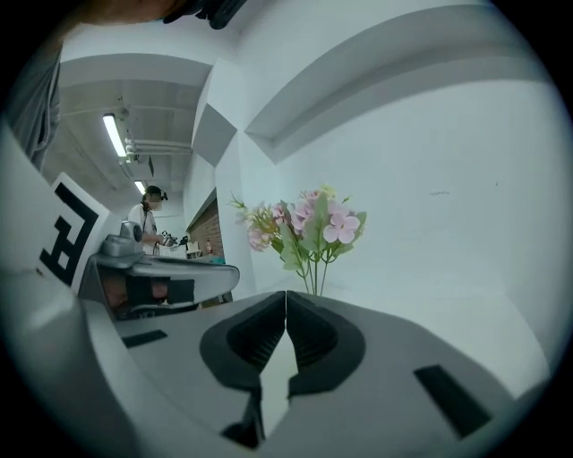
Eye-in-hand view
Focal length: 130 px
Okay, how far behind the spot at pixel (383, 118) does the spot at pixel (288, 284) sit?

25.2 centimeters.

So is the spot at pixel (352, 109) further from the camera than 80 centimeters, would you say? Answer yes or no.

No.

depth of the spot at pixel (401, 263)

31.0 centimeters.

